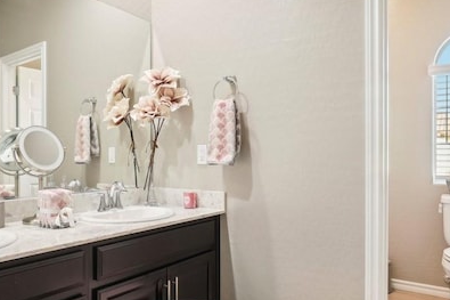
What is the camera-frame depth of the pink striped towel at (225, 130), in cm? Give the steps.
Edges: (226, 97), (222, 165)
Actual size parallel to the image plane ≈ 38.0 cm
Size in the image = √((226 − 222)² + (165 − 97)²) = 68 px
Focal length ≈ 370 px
Distance from the camera = focal length × actual size ÷ size in the image = 370 × 38.0 ÷ 68 = 206.8 cm
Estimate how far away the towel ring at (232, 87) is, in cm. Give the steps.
Edges: (213, 87), (238, 87)
Actual size parallel to the image plane ≈ 14.8 cm
Size in the image = 238 − 213 = 25 px
Distance from the camera = focal length × actual size ÷ size in the image = 370 × 14.8 ÷ 25 = 219.0 cm
